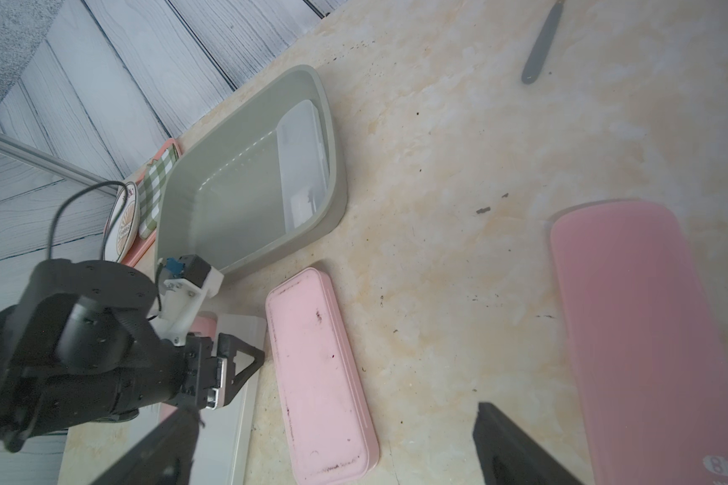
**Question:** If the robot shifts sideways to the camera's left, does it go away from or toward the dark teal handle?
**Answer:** away from

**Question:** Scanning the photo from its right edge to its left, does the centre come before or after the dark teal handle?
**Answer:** after

